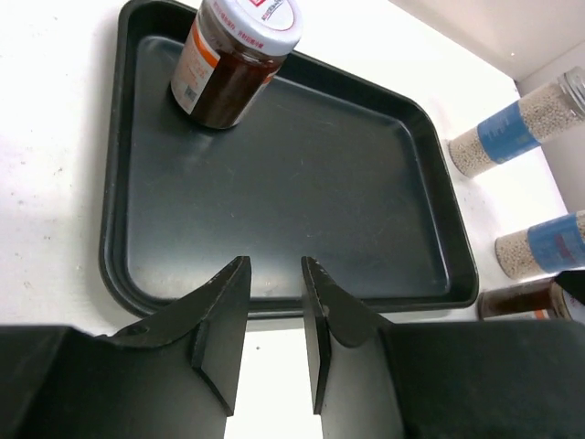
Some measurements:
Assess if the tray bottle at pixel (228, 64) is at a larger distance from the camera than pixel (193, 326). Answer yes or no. yes
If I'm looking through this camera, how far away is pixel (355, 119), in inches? Depth: 15 inches.
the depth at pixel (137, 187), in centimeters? Around 23 centimeters.
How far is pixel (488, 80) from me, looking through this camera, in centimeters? I'd estimate 65 centimeters.
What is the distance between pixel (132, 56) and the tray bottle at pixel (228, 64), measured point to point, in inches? approx 3 inches
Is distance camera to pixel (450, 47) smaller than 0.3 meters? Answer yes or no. no
